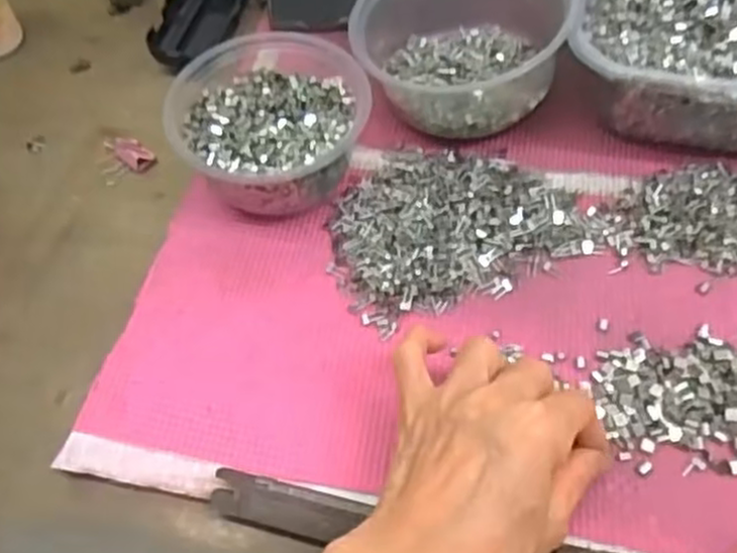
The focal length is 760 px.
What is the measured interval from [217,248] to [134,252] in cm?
5.6

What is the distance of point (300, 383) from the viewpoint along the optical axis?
404mm

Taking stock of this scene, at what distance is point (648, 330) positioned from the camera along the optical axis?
0.406 metres

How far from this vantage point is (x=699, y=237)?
0.430m

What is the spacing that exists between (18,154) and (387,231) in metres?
0.267

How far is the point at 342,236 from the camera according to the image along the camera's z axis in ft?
1.464

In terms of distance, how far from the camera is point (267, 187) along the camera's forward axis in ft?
1.371

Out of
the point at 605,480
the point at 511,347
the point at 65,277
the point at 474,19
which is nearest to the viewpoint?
the point at 605,480

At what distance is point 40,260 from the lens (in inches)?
18.13

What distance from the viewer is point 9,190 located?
1.634ft

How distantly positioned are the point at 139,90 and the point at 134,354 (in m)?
0.221

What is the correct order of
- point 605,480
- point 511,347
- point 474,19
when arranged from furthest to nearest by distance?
point 474,19
point 511,347
point 605,480

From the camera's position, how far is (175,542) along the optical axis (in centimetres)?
36.9

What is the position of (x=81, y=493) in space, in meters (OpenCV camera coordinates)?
(-0.146, 0.111, 0.387)

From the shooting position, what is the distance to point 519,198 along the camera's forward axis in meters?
0.445

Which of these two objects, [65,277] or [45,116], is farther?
[45,116]

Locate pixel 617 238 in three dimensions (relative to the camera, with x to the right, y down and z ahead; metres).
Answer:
(0.142, -0.022, 0.436)

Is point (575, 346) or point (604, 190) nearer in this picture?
point (575, 346)

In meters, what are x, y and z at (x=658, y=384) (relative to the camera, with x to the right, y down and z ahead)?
(0.145, 0.054, 0.381)

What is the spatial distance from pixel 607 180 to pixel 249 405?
251 mm

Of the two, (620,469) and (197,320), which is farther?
(197,320)

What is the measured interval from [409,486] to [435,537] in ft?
0.083

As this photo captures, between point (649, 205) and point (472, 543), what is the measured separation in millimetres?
247
